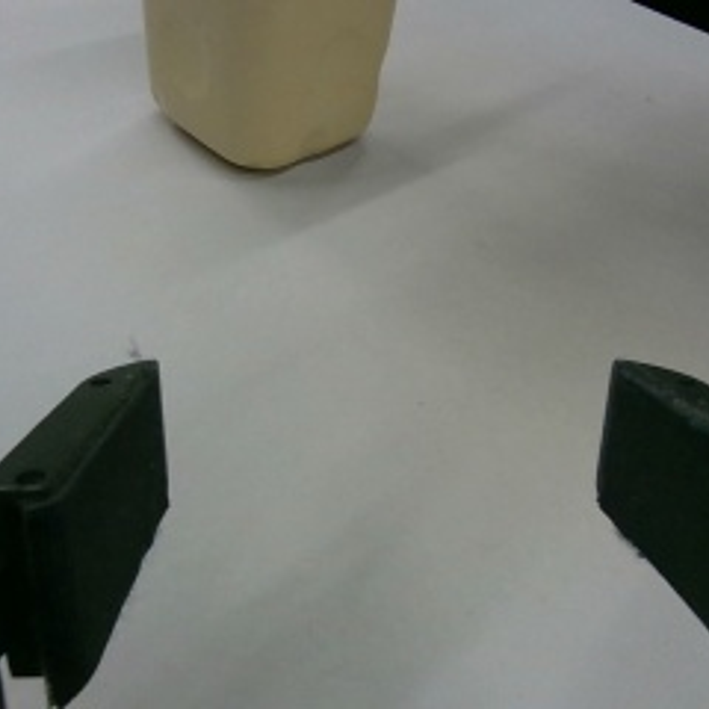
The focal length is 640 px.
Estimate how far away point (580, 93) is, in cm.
38.8
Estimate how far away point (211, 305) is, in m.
0.223
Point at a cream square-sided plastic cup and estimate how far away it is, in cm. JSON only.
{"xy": [264, 66], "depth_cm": 23.5}
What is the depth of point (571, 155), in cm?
33.3
